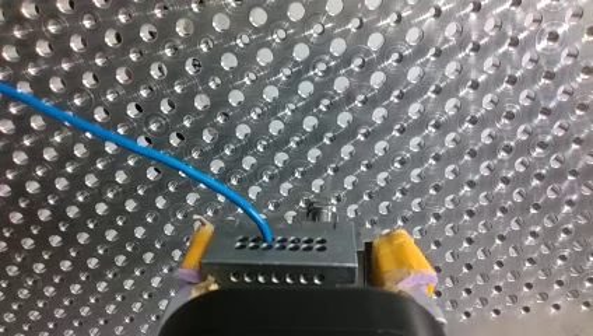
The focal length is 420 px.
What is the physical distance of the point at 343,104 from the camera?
237mm

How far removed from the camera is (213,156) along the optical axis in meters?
0.254

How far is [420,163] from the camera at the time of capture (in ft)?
0.818

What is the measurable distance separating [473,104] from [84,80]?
21.8cm

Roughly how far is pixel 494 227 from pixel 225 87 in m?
0.184

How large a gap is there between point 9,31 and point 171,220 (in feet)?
0.453

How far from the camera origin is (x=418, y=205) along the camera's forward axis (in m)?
0.262

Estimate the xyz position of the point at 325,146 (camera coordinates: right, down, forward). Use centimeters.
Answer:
(1.6, -2.0, 24.8)

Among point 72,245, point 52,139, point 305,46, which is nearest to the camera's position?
point 305,46

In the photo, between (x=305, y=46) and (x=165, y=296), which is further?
(x=165, y=296)

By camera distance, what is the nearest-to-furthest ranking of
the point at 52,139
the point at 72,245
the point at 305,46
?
the point at 305,46 < the point at 52,139 < the point at 72,245

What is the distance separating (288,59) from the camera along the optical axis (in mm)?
229

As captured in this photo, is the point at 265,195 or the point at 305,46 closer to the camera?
the point at 305,46

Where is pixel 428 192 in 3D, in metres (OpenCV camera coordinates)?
(0.079, 0.008, 0.256)

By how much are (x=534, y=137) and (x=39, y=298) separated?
1.126 ft

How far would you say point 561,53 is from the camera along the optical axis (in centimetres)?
22.1

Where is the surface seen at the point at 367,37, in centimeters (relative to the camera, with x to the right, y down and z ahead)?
(3.6, -7.5, 22.2)

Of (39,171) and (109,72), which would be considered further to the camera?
(39,171)

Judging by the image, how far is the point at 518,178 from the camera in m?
0.250

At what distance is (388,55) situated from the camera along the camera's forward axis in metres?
0.226

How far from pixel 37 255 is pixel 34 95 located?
0.112 metres

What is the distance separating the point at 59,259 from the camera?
0.289m

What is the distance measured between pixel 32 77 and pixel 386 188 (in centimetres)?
21.4
